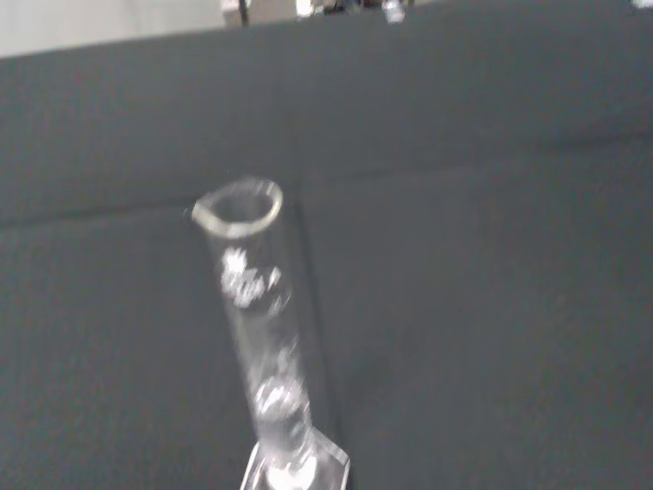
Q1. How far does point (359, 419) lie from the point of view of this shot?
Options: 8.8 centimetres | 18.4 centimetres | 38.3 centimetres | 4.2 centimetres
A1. 38.3 centimetres

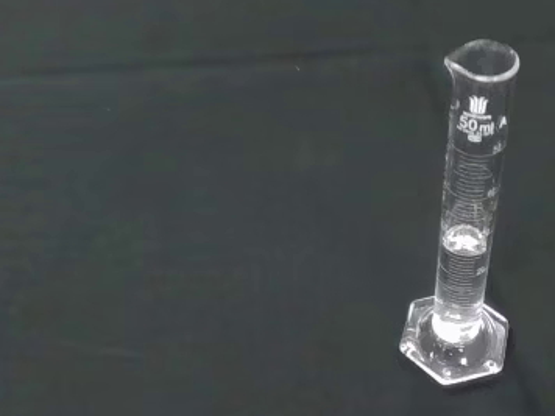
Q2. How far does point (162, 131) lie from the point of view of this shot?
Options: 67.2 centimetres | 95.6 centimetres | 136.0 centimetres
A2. 67.2 centimetres

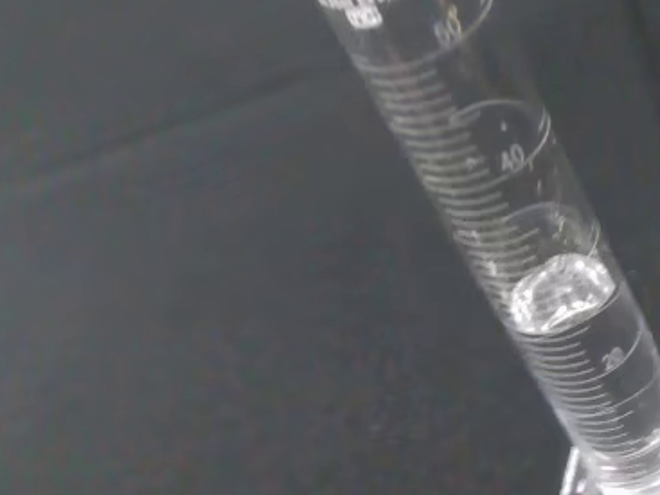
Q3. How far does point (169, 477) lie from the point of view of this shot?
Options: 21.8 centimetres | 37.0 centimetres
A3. 37.0 centimetres

